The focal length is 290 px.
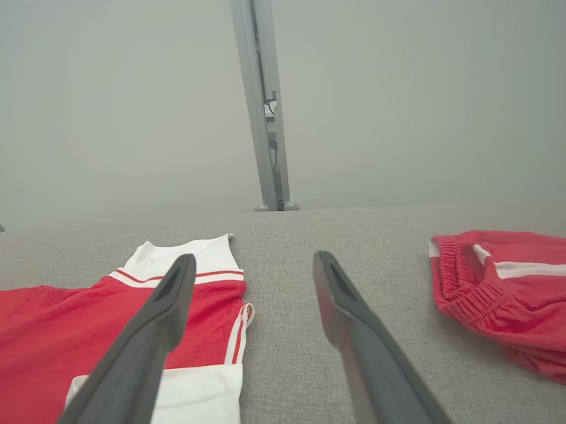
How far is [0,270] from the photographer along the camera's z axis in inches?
15.05

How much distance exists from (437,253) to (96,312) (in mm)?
332

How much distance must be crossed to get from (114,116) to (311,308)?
659mm

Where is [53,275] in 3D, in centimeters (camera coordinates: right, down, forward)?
(-30.3, 8.3, 34.5)

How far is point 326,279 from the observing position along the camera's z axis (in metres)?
0.091

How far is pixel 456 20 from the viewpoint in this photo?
21.09 inches

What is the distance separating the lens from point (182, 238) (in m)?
0.391

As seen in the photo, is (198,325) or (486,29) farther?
(486,29)

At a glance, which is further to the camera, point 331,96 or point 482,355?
point 331,96

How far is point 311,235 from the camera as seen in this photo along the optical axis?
1.196 ft

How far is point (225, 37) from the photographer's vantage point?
0.583 metres

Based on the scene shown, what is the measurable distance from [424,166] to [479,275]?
45.8 cm

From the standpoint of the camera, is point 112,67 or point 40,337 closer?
point 40,337

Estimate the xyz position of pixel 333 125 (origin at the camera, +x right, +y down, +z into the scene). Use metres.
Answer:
(0.103, -0.182, 0.640)

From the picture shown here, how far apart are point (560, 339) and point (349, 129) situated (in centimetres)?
52.8

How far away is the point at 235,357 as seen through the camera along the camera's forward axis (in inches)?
7.89

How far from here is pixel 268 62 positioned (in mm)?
601
